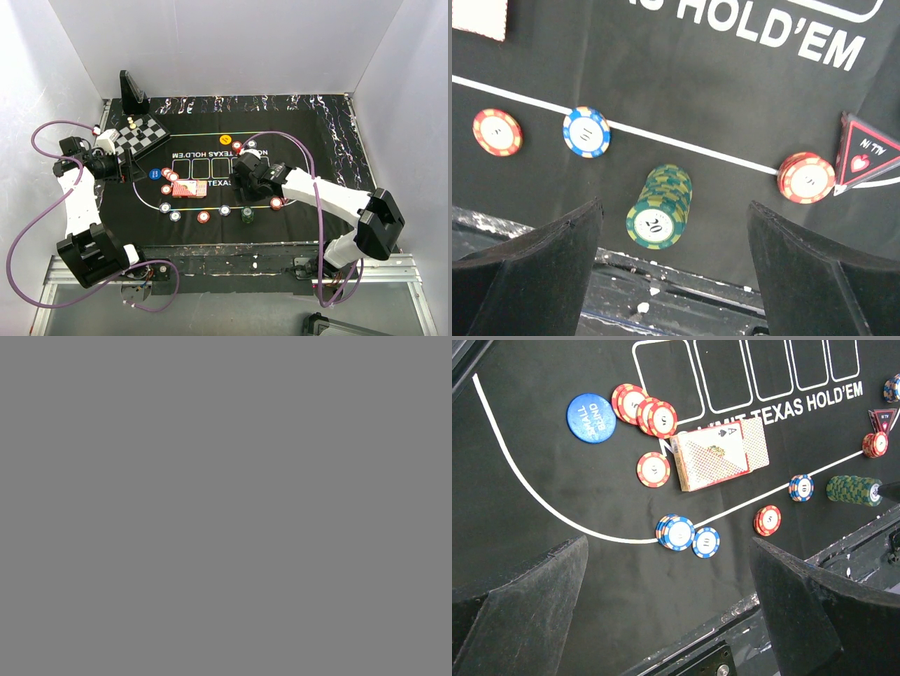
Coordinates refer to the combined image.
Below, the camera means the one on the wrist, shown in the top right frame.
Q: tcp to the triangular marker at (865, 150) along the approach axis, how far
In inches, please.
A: approx. 2.9 in
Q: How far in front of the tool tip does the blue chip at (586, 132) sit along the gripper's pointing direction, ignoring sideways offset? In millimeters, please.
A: approx. 90 mm
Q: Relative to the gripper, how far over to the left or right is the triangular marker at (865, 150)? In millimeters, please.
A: right: 155 mm
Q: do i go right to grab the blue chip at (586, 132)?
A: no
